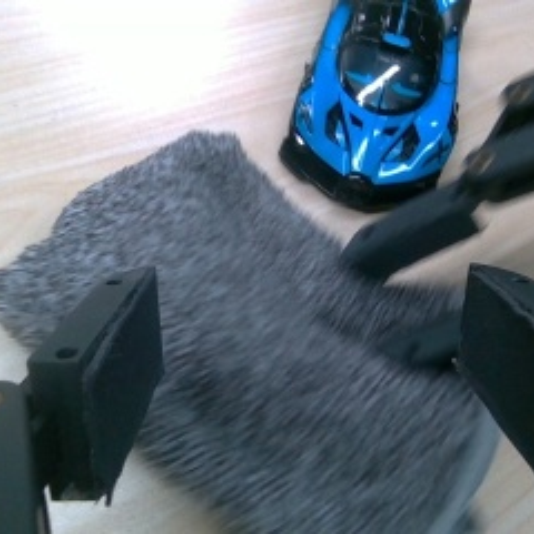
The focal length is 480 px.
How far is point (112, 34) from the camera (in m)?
0.23
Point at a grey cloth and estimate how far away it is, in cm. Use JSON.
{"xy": [321, 439], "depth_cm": 11.6}
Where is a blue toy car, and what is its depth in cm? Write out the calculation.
Location: (368, 145)
Edge pixels: (298, 93), (455, 109)
Size in the image = sqrt((455 - 298)^2 + (109 - 93)^2) = 158 px
Actual size: about 6.6 cm
Distance from the camera = focal length * actual size / size in the image = 480 * 6.6 / 158 = 20.1 cm
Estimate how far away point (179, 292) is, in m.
0.12
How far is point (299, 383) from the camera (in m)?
0.12
